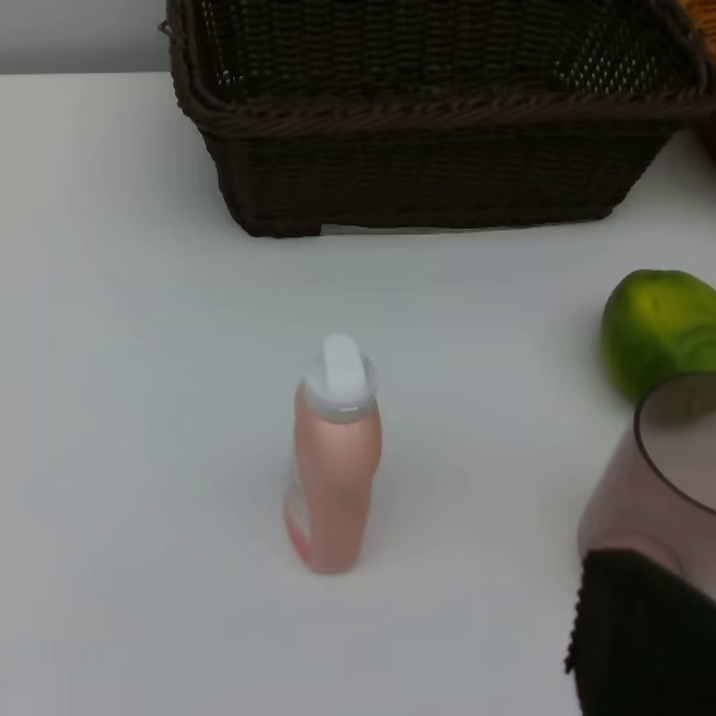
Input: gripper axis vs the pink bottle at <338, 468>: inside 40 millimeters? Write 1 for yes and 0 for no.
Output: 0
Input: How far left/right must the TCP travel to sit in line with the cup at <659, 477>? No need to be exact.
Output: 143 millimeters right
Input: Give the lateral move that would center the gripper on the dark basket at <428, 178>. No need to be exact.
Output: 93 millimeters right
Input: How far does the hand need to go straight ahead to be even with the green fruit at <665, 331>? No need to be exact.
Output: 302 millimeters
